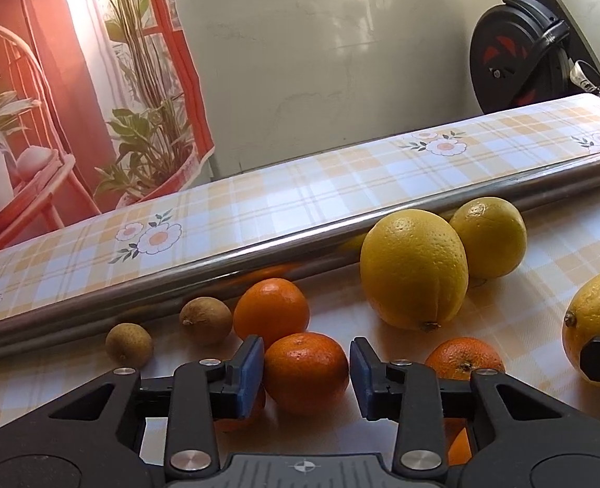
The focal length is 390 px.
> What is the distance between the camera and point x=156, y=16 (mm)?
808 mm
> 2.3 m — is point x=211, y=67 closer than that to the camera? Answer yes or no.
Yes
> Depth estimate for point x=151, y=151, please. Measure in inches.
34.1 in
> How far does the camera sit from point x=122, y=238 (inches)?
12.3 in
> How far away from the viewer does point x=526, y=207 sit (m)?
0.239 m
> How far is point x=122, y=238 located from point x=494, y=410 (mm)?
312 mm
